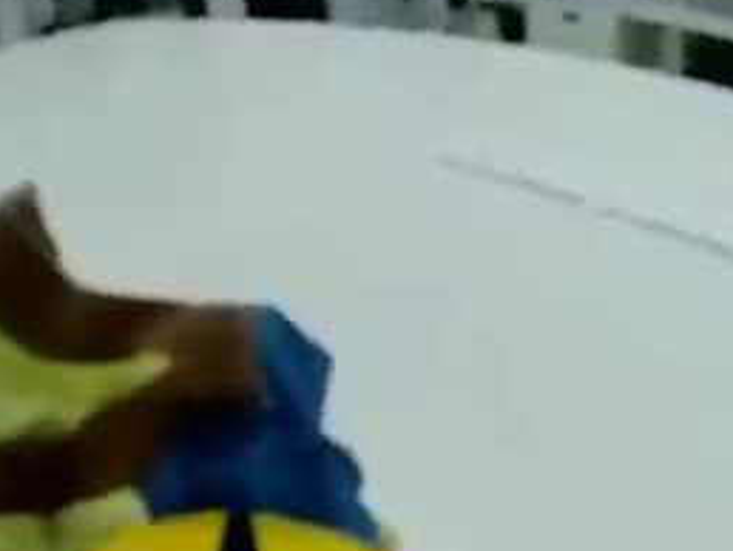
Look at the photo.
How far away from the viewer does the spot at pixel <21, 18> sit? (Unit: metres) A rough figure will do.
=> approx. 4.27 m
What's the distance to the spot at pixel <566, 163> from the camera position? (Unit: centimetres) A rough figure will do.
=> approx. 49 cm
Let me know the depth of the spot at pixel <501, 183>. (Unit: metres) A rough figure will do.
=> approx. 0.45 m
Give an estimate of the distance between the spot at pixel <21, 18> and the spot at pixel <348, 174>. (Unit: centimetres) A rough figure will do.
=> approx. 531 cm
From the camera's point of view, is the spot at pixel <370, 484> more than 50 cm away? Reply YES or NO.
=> NO
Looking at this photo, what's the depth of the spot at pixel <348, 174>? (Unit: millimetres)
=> approx. 465 mm
